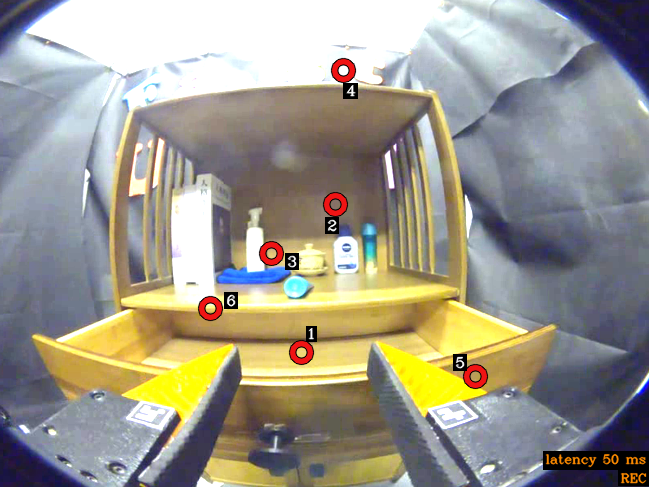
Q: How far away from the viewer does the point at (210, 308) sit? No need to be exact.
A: 326 millimeters
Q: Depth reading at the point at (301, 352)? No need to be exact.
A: 409 millimeters
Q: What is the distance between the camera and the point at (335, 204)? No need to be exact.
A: 707 millimeters
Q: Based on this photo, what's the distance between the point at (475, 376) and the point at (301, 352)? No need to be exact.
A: 314 millimeters
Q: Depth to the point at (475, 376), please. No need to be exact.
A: 153 millimeters
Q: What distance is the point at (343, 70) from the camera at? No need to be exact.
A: 1056 millimeters
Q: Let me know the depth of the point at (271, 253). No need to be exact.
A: 684 millimeters
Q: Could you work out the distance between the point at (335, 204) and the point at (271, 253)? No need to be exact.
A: 230 millimeters
